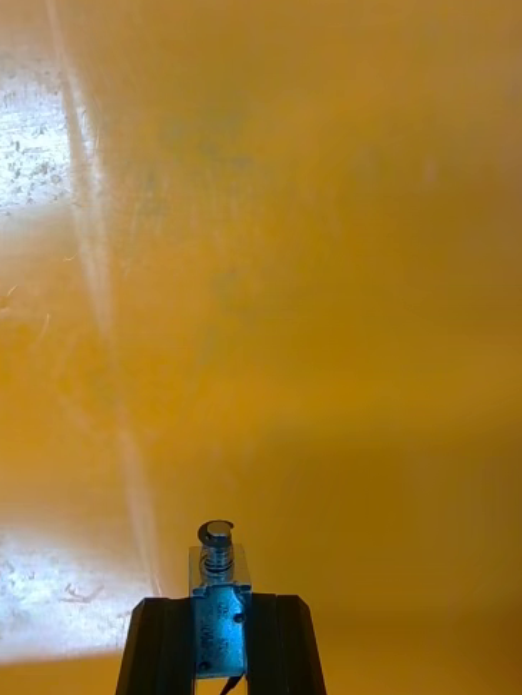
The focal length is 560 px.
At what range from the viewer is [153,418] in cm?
13.6

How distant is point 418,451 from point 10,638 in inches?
4.86

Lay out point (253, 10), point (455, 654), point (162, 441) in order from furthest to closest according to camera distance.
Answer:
point (455, 654)
point (162, 441)
point (253, 10)

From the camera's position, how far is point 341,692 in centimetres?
16.6

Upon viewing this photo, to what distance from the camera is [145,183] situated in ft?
0.40

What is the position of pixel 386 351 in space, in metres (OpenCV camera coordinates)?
(0.030, 0.001, 0.136)

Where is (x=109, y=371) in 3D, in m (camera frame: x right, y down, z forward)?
(-0.036, 0.006, 0.132)

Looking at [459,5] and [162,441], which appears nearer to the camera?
[459,5]

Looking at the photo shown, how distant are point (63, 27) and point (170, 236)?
47 millimetres

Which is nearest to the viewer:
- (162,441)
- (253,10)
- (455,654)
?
(253,10)

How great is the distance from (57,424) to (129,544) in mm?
38

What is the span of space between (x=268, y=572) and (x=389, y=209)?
0.10 meters

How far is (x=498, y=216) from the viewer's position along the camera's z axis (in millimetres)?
129

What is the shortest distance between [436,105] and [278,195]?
0.126 ft

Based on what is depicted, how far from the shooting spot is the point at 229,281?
129mm

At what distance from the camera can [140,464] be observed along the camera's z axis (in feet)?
0.46

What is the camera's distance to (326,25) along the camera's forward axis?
0.12 meters

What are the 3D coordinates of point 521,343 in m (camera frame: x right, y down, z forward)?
(0.062, -0.001, 0.138)

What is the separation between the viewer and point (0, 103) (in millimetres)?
114

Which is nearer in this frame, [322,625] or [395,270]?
[395,270]

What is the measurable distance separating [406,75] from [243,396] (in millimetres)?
79

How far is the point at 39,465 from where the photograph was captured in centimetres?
13.8
